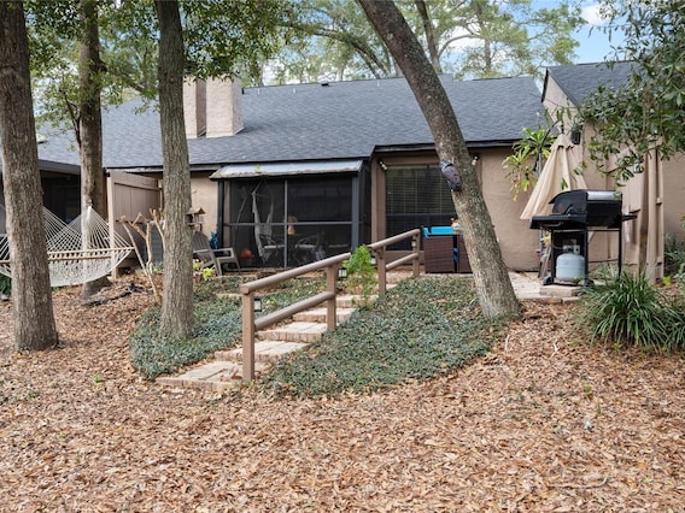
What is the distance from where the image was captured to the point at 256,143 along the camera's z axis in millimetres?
11333

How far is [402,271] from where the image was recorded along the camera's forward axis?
9.37m

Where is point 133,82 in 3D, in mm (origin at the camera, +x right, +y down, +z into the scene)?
(-3532, -2941, 9712)

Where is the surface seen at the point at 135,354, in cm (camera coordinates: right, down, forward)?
(-205, 97, 571)

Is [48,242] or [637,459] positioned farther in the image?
[48,242]

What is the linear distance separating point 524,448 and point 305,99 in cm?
1172

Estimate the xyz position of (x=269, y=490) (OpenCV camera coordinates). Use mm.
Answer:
(-379, 1217, 3006)

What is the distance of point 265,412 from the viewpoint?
4088 millimetres

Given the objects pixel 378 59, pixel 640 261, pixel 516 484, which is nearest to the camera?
pixel 516 484

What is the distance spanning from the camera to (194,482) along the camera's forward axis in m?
3.13

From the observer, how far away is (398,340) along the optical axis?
521 centimetres

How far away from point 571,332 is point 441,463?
226cm

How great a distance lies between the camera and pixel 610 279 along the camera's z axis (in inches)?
207

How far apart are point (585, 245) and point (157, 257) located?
6933mm

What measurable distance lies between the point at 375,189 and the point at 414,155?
0.89 meters

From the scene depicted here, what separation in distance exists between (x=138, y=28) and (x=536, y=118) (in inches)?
259

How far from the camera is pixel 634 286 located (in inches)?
186

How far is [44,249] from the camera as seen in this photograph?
20.0 feet

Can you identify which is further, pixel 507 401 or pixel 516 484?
pixel 507 401

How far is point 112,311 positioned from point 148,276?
2.63 feet

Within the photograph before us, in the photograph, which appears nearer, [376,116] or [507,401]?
[507,401]

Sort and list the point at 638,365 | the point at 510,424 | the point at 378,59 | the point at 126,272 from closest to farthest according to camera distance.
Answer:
the point at 510,424 < the point at 638,365 < the point at 126,272 < the point at 378,59

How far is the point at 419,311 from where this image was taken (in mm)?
5957
